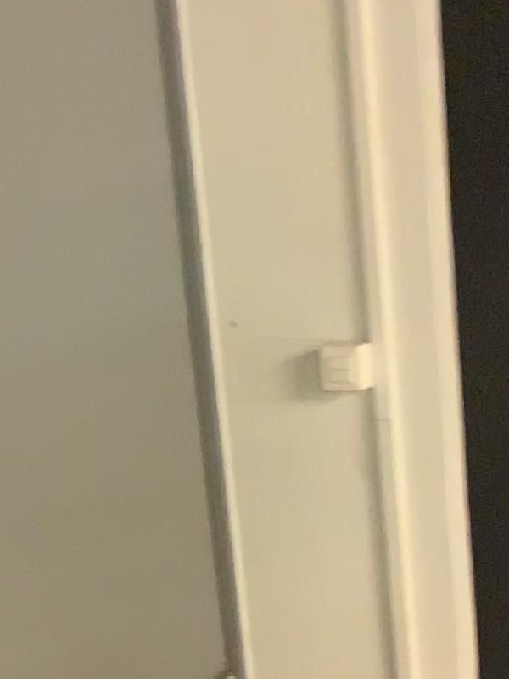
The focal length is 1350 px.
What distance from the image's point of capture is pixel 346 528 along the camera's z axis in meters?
2.22

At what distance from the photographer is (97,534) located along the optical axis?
2495 millimetres

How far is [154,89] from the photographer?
7.34 feet

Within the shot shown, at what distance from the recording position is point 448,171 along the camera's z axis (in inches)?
79.5

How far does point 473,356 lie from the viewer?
2057 millimetres

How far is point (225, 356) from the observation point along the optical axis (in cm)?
229

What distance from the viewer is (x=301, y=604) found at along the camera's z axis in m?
2.30
